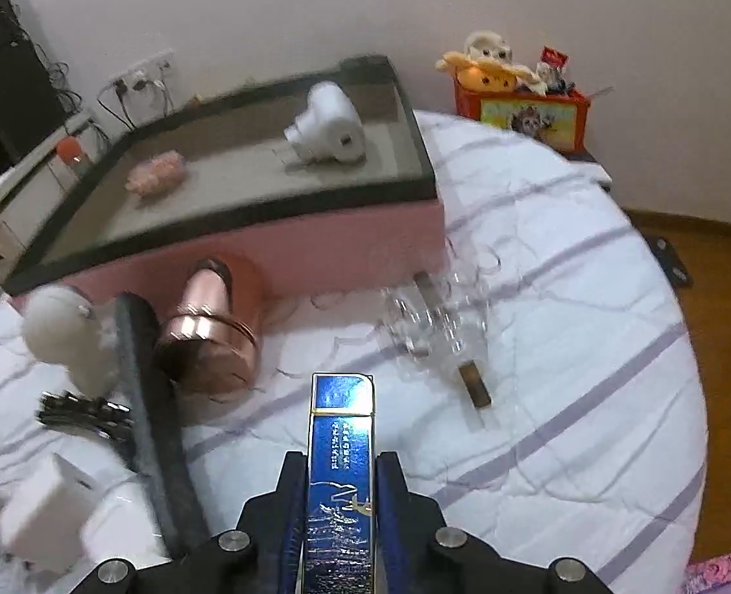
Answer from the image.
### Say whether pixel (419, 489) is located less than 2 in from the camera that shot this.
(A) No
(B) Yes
(A) No

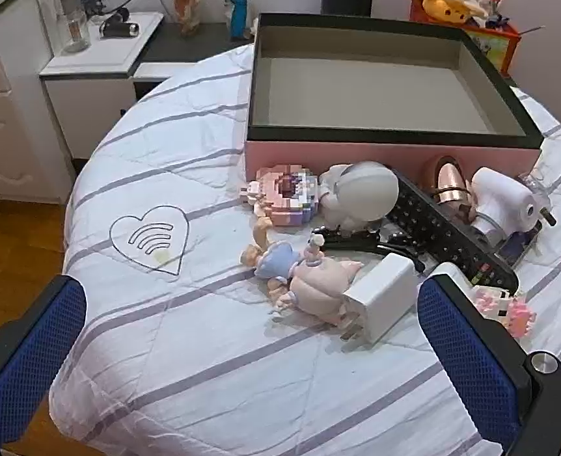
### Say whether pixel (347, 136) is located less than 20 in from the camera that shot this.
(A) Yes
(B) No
(A) Yes

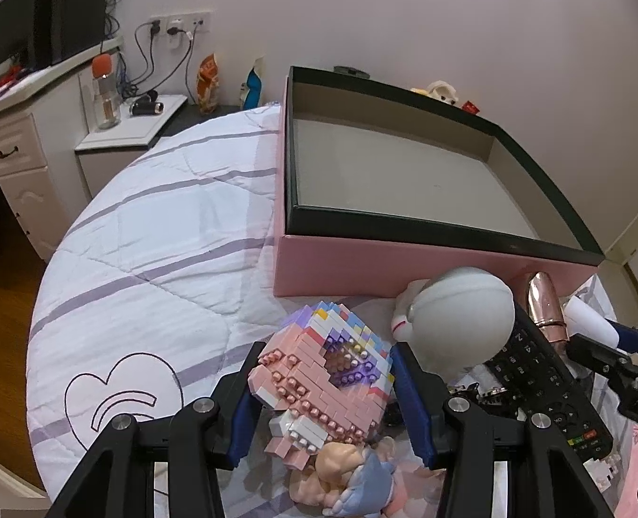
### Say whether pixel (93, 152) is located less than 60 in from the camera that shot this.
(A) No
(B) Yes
(B) Yes

